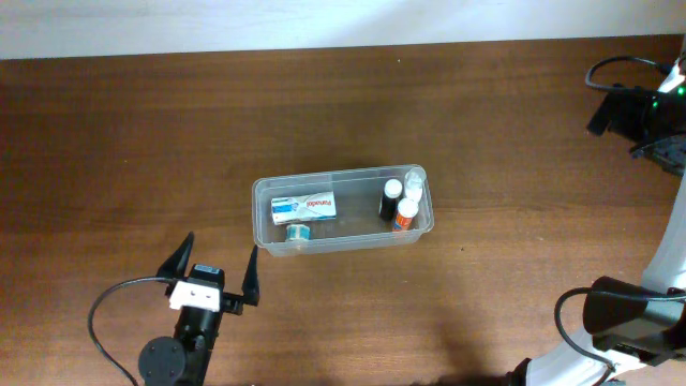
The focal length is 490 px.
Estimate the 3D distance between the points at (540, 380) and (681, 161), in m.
0.327
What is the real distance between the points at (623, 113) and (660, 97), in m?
0.051
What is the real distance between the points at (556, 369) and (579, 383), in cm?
2.9
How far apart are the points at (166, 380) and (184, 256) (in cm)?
20.6
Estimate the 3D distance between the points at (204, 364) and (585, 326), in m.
0.475
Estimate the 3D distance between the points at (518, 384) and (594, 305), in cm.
24.1
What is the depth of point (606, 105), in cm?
63.1
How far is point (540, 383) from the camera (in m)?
0.648
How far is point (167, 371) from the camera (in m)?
0.573
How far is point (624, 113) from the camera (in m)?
0.607
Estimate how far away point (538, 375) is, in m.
0.659
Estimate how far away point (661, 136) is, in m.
0.564
